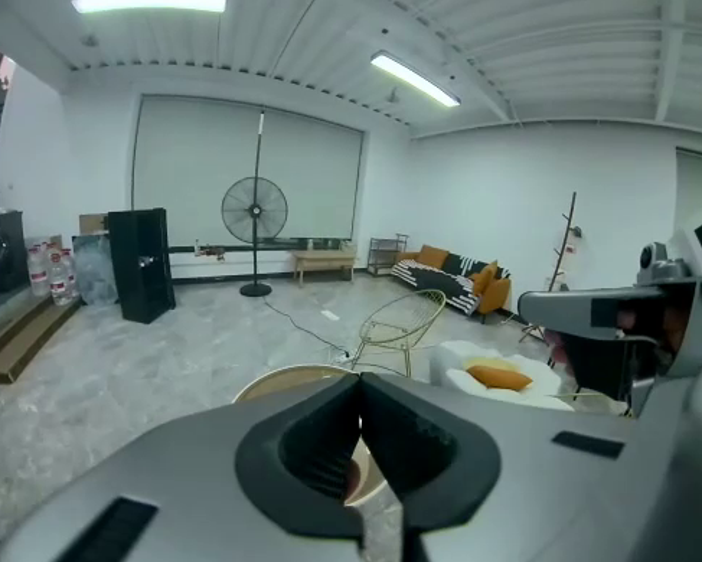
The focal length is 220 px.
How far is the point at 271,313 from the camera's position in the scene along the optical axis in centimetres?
226.2

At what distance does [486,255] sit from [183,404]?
3709mm

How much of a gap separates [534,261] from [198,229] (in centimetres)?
457.3

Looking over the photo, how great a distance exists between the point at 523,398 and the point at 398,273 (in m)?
2.758

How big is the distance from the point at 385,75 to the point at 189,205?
3088mm

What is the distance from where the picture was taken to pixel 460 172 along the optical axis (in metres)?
3.045

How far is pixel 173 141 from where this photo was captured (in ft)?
6.938

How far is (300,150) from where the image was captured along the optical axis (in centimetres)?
305.0

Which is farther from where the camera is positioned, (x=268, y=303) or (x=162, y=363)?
(x=268, y=303)

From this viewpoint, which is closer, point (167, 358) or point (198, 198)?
point (167, 358)

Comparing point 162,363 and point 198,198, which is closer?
point 162,363

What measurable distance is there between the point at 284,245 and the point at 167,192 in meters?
1.887

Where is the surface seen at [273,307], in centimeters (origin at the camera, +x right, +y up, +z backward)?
(-88.4, -30.6, -239.8)

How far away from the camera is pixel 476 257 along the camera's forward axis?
3.031m

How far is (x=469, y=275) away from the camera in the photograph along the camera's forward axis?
9.981ft

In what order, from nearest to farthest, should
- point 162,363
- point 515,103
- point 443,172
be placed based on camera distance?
point 162,363 < point 515,103 < point 443,172

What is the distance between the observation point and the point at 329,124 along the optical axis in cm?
312.0

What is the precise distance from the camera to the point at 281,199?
2.467 m

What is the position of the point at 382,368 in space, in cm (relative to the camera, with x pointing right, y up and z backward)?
(24.2, -67.8, -161.5)

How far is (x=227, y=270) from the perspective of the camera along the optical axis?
289.1cm

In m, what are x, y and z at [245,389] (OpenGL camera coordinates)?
(-0.404, -0.421, -0.750)

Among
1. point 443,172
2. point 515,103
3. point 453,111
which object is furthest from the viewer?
point 443,172

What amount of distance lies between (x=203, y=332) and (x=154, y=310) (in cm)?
65.2
